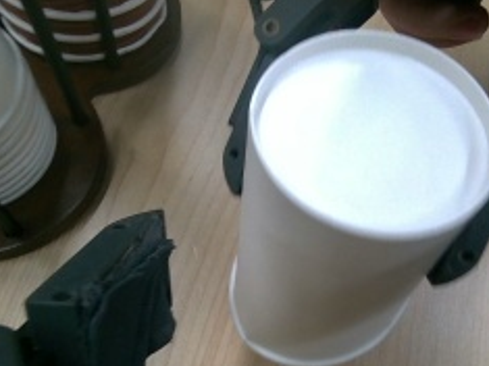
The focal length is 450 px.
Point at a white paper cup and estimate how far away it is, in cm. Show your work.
Position in the image: (377, 146)
Edge pixels: (243, 188), (473, 214)
Apparent span = sqrt((473 - 243)^2 + (214 - 188)^2) = 231 px
Physical span ≈ 5.0 cm
Distance = focal length * physical span / apparent span = 450 * 5.0 / 231 = 9.7 cm
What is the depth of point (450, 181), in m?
0.094
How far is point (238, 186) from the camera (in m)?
0.130
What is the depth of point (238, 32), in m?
0.283
